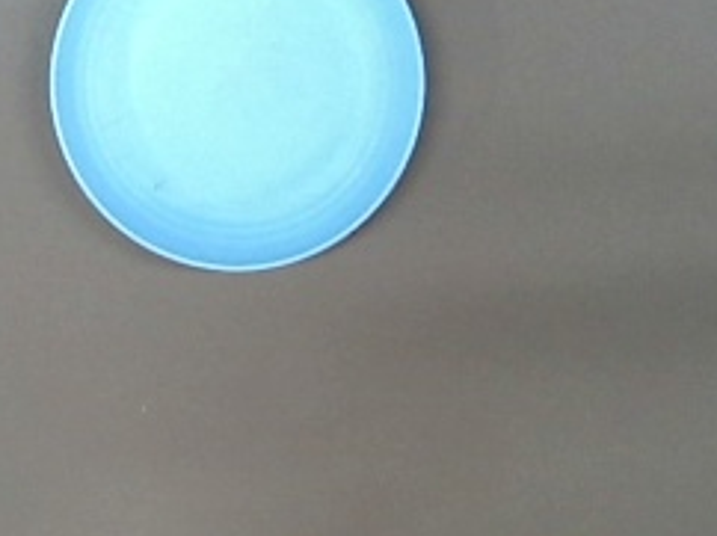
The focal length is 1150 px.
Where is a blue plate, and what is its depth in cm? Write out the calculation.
Location: (241, 87)
Opposite edges: (51, 84), (422, 84)
Size in the image = 422 - 51 = 371 px
Real size ≈ 19.8 cm
Depth = focal length * real size / size in the image = 1150 * 19.8 / 371 = 61.4 cm
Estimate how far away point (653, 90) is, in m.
0.623
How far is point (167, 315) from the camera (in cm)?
65.7
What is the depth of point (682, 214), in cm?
63.3
